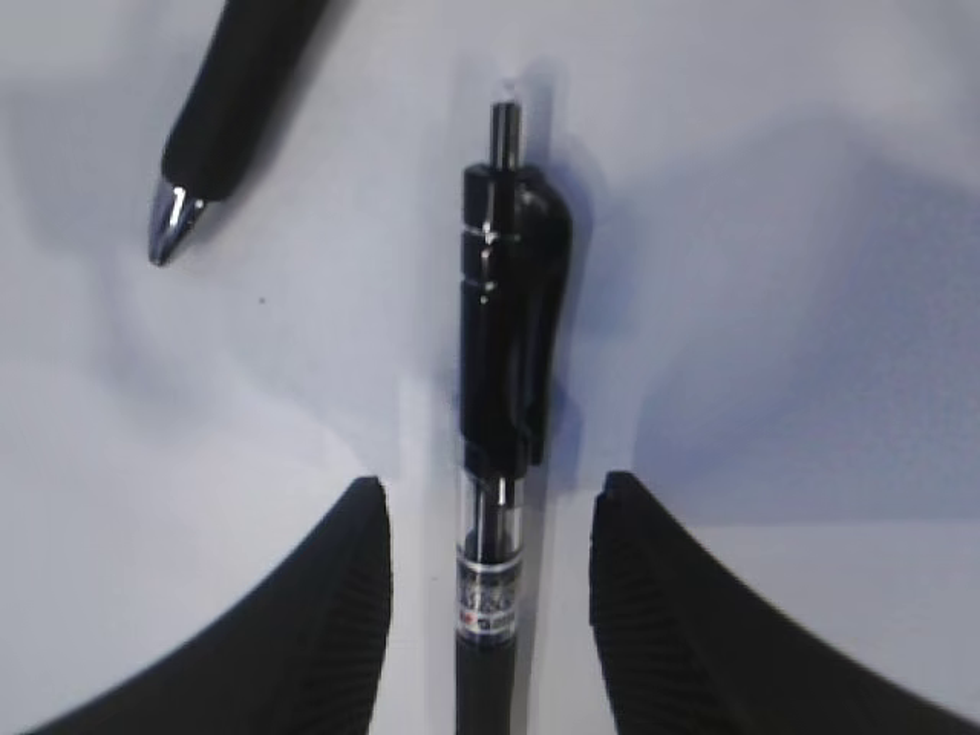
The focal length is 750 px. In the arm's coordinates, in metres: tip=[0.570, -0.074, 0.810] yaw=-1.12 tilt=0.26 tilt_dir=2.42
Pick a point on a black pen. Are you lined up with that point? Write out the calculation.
Black pen: at (498, 431)
Where the gripper would land: (487, 492)
Gap right in the image ≈ 0.001 m
Gap up in the image ≈ 0.012 m
Image right, in the arm's axes = (cos(yaw), sin(yaw)) = (cos(-1.12), sin(-1.12)) = (0.436, -0.900)
Image up, in the arm's axes = (-sin(yaw), cos(yaw)) = (0.900, 0.436)
Move = gap right × image right + gap up × image up = 0.001 × (0.436, -0.900) + 0.012 × (0.900, 0.436) = (0.011, 0.004) m
New position = tip + move = (0.570, -0.074) + (0.011, 0.004) = (0.581, -0.070) m
Length of the move = √(0.011² + 0.004²) = 0.012 m
Lined up (within 0.02 m)? 0.012 < 0.02, so yes
